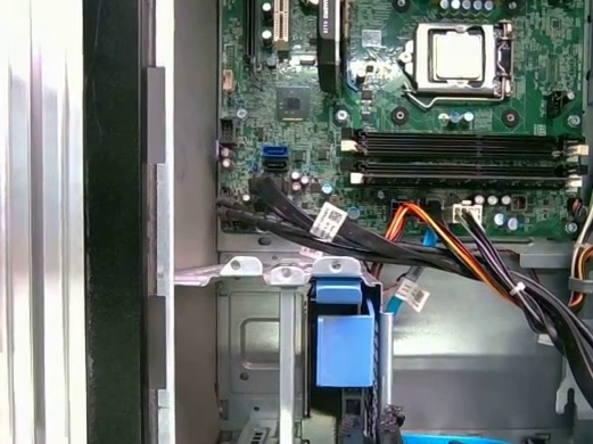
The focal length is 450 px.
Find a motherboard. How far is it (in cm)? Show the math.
Location: (378, 96)
Endpoints: (220, 110), (583, 110)
Size in the image = 583 - 220 = 363 px
Physical size: about 24.4 cm
Distance = focal length * physical size / size in the image = 450 * 24.4 / 363 = 30.2 cm
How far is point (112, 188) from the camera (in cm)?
14.4
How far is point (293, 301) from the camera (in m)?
0.167
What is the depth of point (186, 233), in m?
0.234
